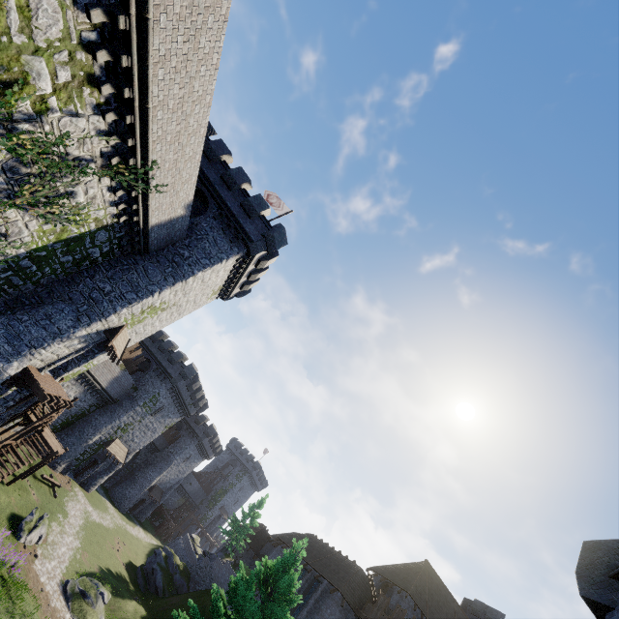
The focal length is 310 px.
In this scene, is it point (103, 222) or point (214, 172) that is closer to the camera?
point (103, 222)

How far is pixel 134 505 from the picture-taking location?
5194 cm

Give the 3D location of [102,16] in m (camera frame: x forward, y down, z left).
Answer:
(7.79, -7.36, 5.22)

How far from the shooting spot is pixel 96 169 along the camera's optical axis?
39.1ft

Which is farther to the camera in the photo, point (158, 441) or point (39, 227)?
point (158, 441)

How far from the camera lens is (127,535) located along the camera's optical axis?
137ft

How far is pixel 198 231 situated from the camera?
2116cm

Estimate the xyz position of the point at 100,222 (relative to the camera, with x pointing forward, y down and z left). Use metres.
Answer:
(14.74, -4.12, 9.97)

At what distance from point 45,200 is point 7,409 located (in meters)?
15.8

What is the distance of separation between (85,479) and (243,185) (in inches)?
1596

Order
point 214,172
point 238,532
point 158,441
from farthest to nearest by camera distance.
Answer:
1. point 158,441
2. point 238,532
3. point 214,172

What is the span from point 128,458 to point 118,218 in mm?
39282

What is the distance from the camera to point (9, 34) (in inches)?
280

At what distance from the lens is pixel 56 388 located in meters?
19.1

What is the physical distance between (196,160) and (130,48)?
18.7ft

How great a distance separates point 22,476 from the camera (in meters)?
22.2

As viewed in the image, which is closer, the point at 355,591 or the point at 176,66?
the point at 176,66

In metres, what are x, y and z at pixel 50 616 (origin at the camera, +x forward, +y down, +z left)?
(17.83, 17.69, 14.90)

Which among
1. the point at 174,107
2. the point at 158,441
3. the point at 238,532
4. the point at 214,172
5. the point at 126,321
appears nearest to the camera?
the point at 174,107

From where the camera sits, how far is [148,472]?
49.8 meters

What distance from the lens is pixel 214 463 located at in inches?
3098

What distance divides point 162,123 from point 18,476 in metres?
26.5

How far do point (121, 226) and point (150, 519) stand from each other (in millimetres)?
66586
